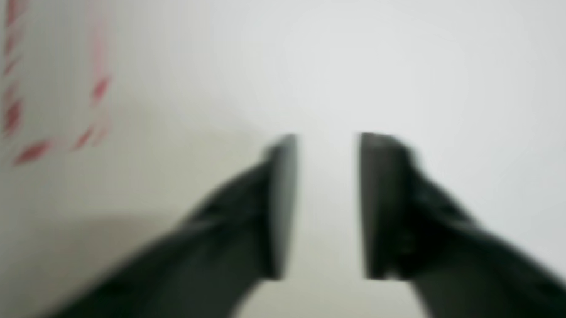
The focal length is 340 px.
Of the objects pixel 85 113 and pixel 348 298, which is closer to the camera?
pixel 348 298

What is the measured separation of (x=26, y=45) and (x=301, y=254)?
29.5 centimetres

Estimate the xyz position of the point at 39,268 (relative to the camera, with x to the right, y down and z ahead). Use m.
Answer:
(-0.172, 0.079, 0.270)

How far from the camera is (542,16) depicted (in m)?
0.21

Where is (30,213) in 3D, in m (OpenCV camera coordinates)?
(-0.186, 0.042, 0.284)

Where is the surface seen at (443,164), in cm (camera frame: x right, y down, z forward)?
(10.3, 0.3, 20.5)

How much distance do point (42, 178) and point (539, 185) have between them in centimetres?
35.2

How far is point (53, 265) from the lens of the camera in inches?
10.54

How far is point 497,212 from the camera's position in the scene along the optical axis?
0.623ft

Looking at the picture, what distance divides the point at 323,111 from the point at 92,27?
211 mm

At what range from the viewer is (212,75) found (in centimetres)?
27.0

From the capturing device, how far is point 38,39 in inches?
12.81

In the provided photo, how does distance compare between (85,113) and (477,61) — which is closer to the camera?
(477,61)

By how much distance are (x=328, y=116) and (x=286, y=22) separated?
0.270 ft

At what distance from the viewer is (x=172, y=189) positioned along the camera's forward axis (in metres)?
0.26

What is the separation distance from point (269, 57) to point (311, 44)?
1.30 inches

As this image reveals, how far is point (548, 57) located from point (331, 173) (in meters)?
0.16

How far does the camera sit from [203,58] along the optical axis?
0.28 metres

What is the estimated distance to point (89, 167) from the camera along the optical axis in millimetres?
280

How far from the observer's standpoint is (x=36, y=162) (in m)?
0.29
